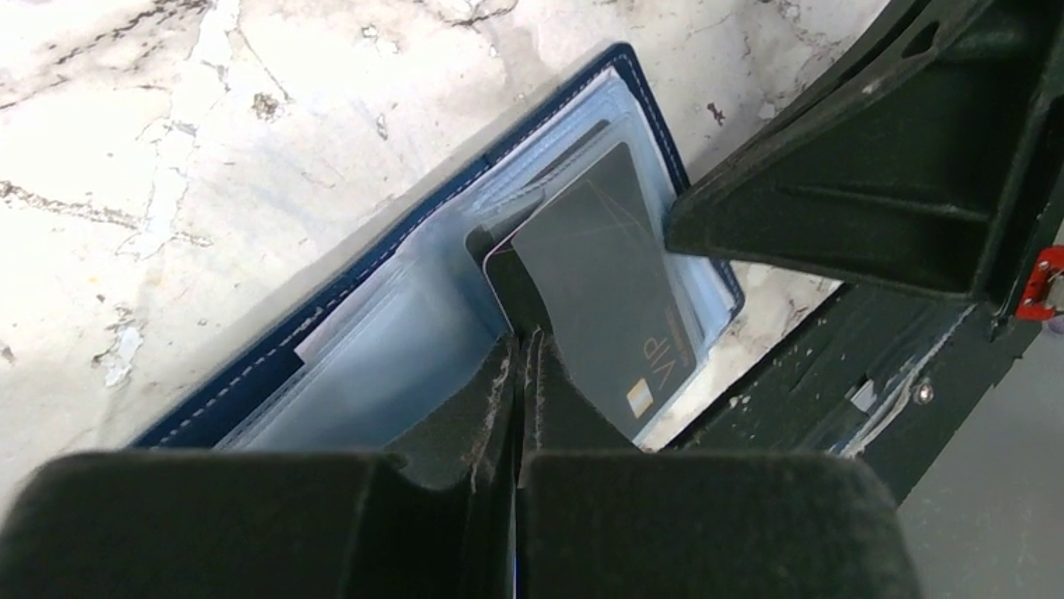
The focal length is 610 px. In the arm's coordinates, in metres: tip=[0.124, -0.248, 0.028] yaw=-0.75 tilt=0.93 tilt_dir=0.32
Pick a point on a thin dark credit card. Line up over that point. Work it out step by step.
Thin dark credit card: at (586, 252)
Going straight down, the gripper lands at: (491, 334)
Gap right in the picture ≈ 0.021 m
Gap up in the picture ≈ 0.023 m
Picture right, in the arm's axes = (cos(yaw), sin(yaw)) = (cos(-0.75), sin(-0.75)) = (0.732, -0.682)
Picture up, in the arm's axes = (-sin(yaw), cos(yaw)) = (0.682, 0.732)
Move = gap right × picture right + gap up × picture up = 0.021 × (0.732, -0.682) + 0.023 × (0.682, 0.732) = (0.031, 0.003) m
Target = tip + move = (0.124, -0.248) + (0.031, 0.003) = (0.155, -0.245) m
Length of the move = √(0.031² + 0.003²) = 0.031 m
Lined up before moving (within 0.02 m)? 0.031 ≥ 0.02, so no
